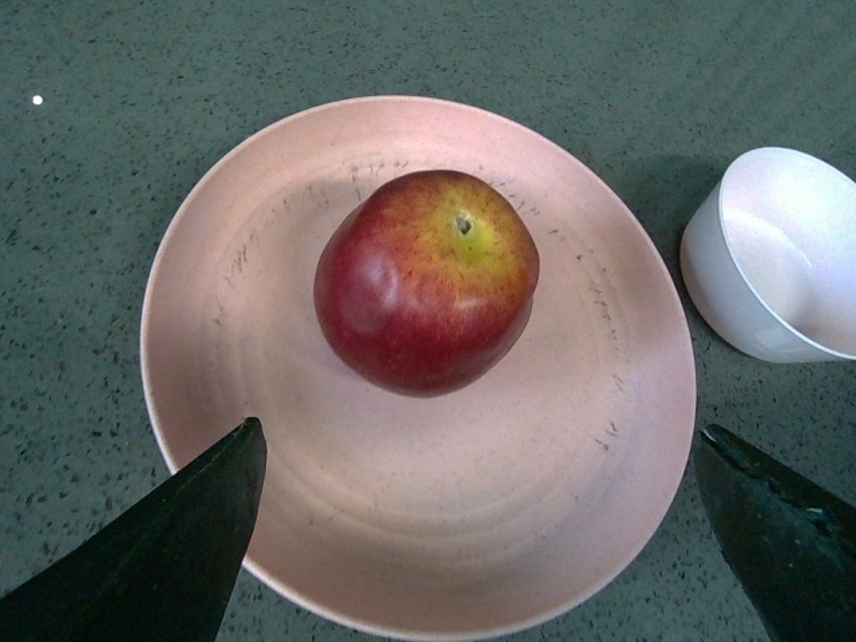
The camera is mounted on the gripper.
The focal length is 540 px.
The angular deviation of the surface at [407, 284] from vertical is 67°.
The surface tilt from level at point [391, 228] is 15°.
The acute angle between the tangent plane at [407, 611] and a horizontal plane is 51°.
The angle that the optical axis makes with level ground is 61°.
